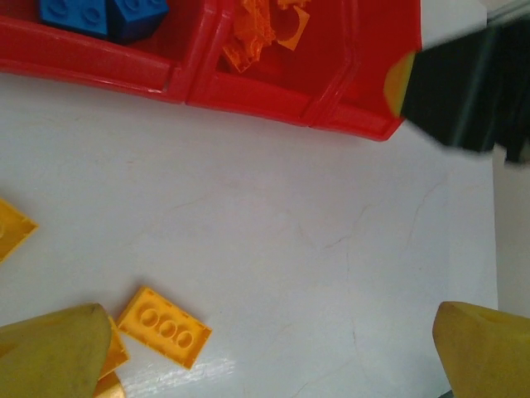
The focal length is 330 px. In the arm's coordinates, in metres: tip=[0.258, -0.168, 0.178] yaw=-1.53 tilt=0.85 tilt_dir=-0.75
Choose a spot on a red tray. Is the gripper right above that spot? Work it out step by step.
Red tray: pixel (157, 66)
Where the gripper would land: (121, 271)
Offset right in the image ≈ 0.005 m
Offset up in the image ≈ 0.128 m
Image right, in the arm's axes = (cos(yaw), sin(yaw)) = (cos(-1.53), sin(-1.53)) = (0.041, -0.999)
Image up, in the arm's axes = (-sin(yaw), cos(yaw)) = (0.999, 0.041)
Move = offset right × image right + offset up × image up = 0.005 × (0.041, -0.999) + 0.128 × (0.999, 0.041) = (0.128, 0.000) m
New position = tip + move = (0.258, -0.168) + (0.128, 0.000) = (0.386, -0.168) m
Distance to move = √(0.128² + 0.000²) = 0.128 m
Lined up (within 0.02 m)? 0.128 ≥ 0.02, so no
